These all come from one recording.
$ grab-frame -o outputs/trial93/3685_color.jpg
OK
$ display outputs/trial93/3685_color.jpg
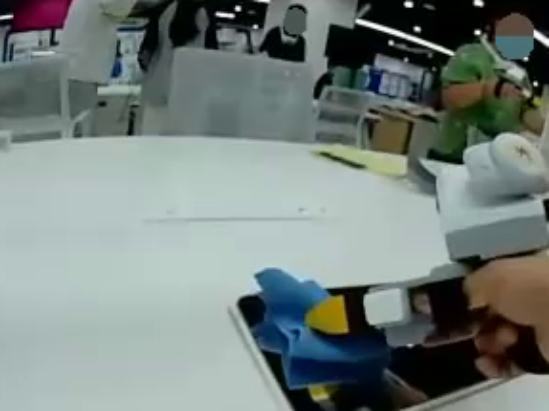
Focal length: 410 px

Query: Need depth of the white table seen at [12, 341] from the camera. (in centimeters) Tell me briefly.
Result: Close to 25.8 cm.
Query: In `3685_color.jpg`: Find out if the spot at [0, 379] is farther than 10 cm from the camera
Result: yes
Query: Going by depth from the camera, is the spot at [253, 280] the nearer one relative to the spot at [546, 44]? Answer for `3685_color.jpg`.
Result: yes
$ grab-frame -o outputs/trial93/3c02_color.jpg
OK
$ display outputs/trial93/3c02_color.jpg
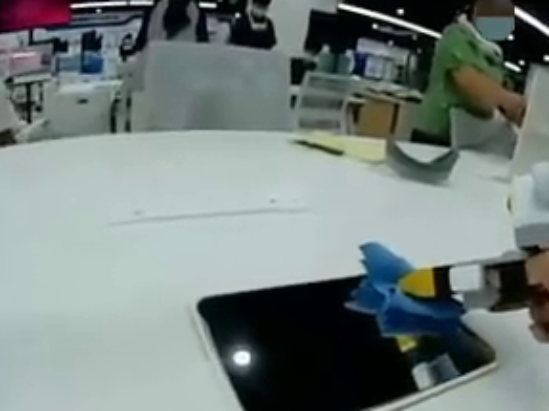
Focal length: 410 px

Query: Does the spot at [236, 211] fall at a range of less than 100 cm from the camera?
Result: yes
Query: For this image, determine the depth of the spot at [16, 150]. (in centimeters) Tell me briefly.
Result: The depth is 86.7 cm.
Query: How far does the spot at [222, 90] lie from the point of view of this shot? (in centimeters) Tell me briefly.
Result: 115.4 cm.
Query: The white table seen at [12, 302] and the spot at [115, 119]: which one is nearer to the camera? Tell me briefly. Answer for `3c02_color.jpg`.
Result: The white table seen at [12, 302] sits closer.
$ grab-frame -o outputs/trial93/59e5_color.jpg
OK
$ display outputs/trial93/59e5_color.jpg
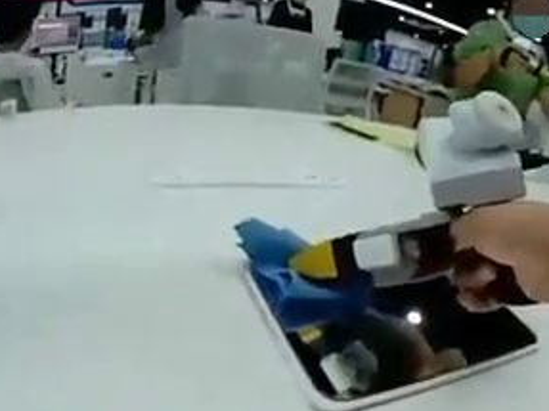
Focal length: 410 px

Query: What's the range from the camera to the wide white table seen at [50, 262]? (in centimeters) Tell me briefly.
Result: About 31.5 cm.
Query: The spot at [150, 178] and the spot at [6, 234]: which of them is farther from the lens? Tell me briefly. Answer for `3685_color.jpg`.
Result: The spot at [150, 178] is further.
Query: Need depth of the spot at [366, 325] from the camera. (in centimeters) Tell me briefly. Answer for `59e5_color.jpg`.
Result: About 28.9 cm.
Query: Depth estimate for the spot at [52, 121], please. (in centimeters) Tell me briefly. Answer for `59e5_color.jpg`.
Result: I'd say 80.9 cm.
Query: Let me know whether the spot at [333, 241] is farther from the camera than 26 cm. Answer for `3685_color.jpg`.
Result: yes
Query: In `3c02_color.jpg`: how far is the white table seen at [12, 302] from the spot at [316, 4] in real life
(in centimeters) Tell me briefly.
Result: Straight line: 614.4 cm.
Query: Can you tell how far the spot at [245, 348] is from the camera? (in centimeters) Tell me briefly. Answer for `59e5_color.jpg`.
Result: Somewhere near 25.5 cm.
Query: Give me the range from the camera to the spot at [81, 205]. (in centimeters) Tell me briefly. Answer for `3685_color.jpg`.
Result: 53.8 cm or so.
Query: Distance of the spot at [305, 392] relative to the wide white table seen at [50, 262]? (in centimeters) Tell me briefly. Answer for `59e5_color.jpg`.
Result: ~24.4 cm
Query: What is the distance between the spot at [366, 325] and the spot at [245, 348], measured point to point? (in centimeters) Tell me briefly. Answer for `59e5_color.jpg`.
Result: Looks like 9.5 cm.
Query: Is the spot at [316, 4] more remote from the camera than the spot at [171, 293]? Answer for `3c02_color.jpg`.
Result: yes
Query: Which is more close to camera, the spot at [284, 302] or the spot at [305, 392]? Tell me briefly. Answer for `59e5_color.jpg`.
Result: the spot at [305, 392]
